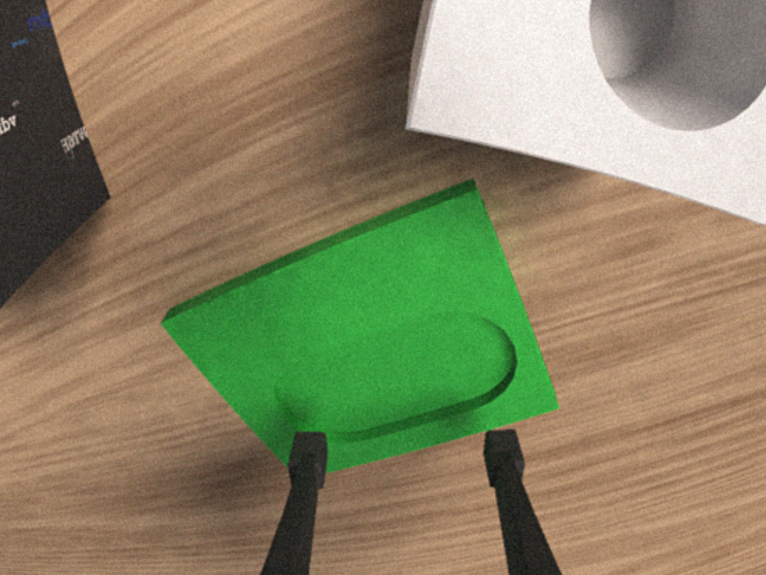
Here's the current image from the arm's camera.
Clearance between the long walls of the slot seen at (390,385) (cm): 4.4
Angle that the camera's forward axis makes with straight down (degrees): 34
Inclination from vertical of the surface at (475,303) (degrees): 90
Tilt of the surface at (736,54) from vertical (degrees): 0
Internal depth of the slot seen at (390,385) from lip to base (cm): 0.6
